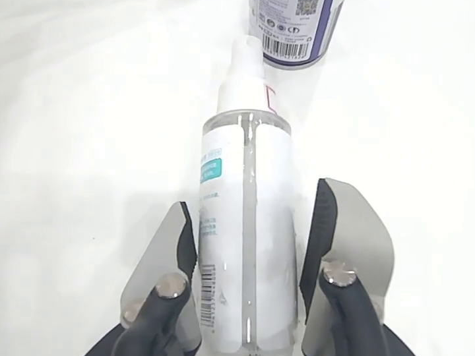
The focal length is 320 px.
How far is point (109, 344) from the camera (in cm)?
7.9
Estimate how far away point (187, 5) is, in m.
0.18
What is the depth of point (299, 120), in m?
0.16
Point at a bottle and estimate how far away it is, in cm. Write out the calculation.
Location: (245, 256)
Edges: (200, 202), (291, 201)
Size in pixels = √((291 - 200)² + (202 - 201)²) = 91 px
True size ≈ 3.0 cm
Depth = focal length × true size / size in pixels = 320 × 3.0 / 91 = 10.5 cm
